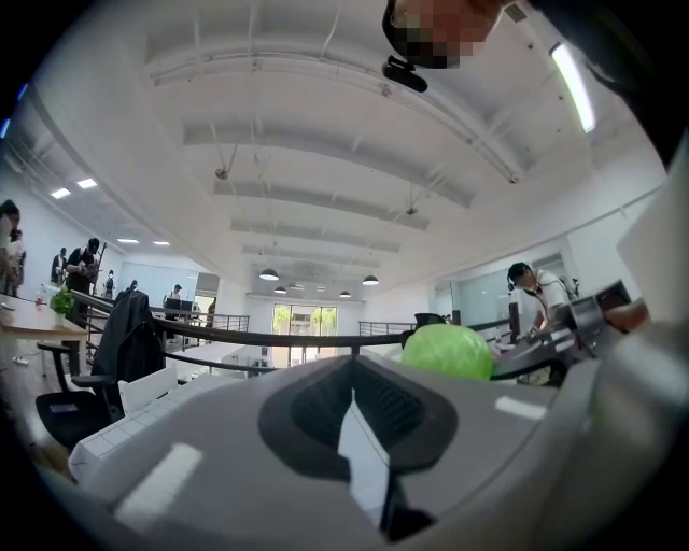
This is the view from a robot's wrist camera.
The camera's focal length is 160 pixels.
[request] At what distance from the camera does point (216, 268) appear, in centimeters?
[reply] 378.0 cm
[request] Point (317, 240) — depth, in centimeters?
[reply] 468.4 cm
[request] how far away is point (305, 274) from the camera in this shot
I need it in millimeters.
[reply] 6275 mm
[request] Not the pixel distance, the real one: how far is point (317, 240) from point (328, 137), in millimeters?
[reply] 2958 mm
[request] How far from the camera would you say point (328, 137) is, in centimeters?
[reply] 197.6 cm
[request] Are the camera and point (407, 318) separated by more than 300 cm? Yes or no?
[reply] yes
